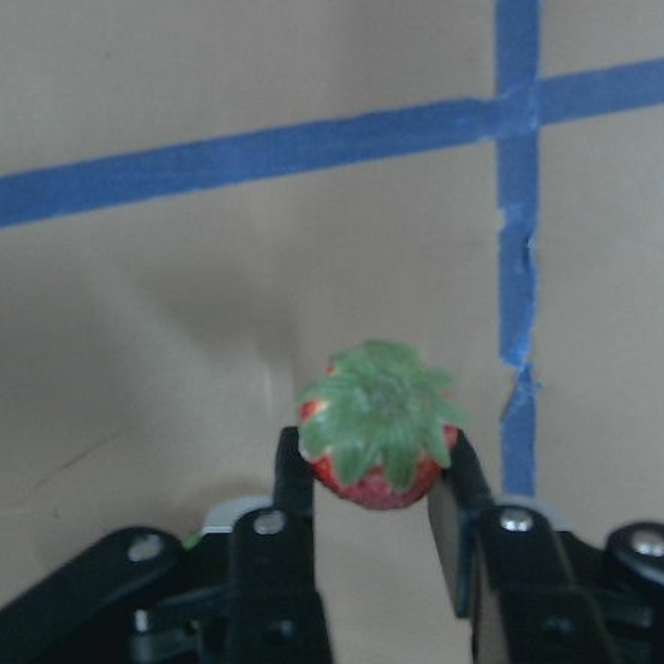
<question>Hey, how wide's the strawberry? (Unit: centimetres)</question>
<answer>2.9 cm</answer>
